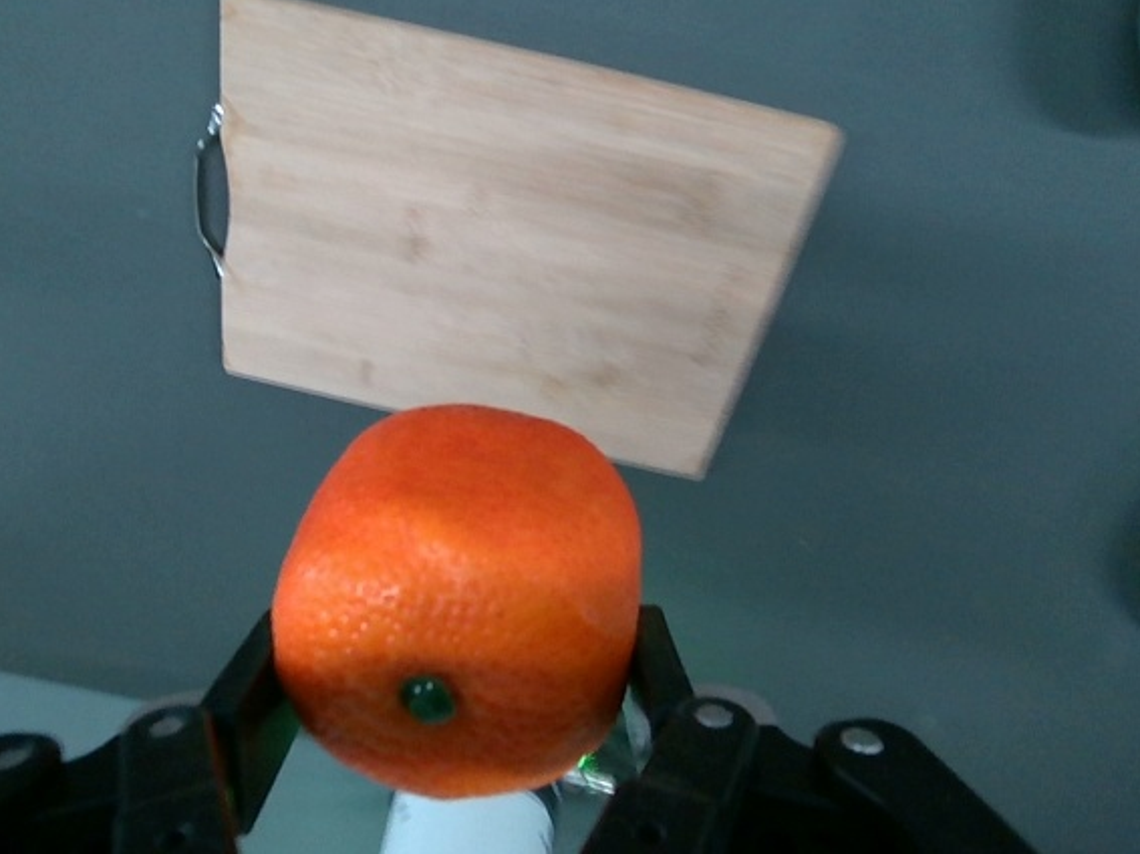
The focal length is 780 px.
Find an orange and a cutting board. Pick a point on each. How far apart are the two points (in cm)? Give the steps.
Orange: at (456, 601), depth ≈ 11.7 cm
Cutting board: at (474, 220), depth ≈ 44.8 cm
Difference in the image plane ≈ 12.5 cm
Depth difference = 44.8 - 11.7 = 33.1 cm
Total distance = sqrt(difference in the image plane^2 + depth difference^2) = sqrt(12.5^2 + 33.1^2) = 35.4 cm
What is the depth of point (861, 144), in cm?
41.7
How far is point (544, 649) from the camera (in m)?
0.117
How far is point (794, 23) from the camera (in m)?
0.390
